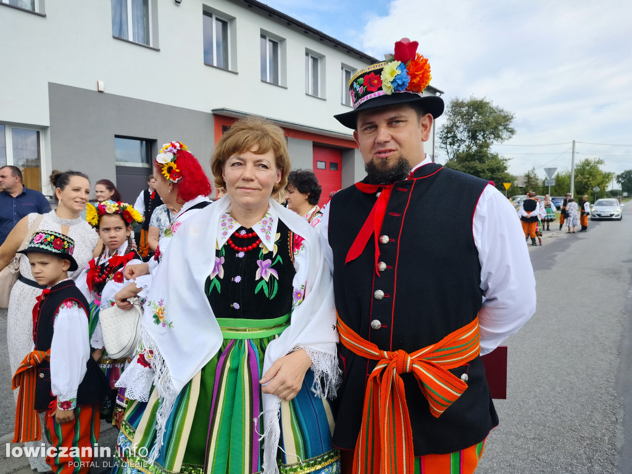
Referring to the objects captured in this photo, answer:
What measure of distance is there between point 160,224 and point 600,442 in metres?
4.05

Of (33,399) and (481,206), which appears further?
(33,399)

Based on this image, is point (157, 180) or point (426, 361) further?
point (157, 180)

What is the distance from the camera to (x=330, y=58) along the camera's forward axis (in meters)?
14.3

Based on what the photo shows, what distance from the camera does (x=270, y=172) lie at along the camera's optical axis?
1854 mm

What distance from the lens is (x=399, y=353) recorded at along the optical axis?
61.1 inches

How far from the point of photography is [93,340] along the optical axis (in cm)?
277

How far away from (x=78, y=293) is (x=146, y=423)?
110cm

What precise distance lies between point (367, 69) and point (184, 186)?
177cm

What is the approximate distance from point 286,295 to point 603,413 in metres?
2.93

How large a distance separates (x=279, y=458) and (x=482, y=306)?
40.7 inches

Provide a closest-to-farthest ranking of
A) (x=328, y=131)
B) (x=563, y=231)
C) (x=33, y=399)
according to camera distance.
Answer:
(x=33, y=399)
(x=328, y=131)
(x=563, y=231)

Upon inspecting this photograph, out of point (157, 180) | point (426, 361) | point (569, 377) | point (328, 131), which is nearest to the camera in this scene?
point (426, 361)

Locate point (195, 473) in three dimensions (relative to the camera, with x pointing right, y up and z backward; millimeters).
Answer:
(-478, -942, -1682)

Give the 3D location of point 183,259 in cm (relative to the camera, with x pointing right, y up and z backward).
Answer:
(-57, -10, -180)

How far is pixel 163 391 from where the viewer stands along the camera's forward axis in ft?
5.62

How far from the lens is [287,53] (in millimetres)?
12547

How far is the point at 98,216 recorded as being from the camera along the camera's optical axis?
3217mm

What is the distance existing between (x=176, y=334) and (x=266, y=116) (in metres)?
10.8

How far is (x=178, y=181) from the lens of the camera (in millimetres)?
3086

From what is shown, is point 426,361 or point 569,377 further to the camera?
point 569,377

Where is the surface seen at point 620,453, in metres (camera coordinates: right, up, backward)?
(1.96, -1.40, -2.72)

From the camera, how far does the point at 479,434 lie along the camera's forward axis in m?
1.59
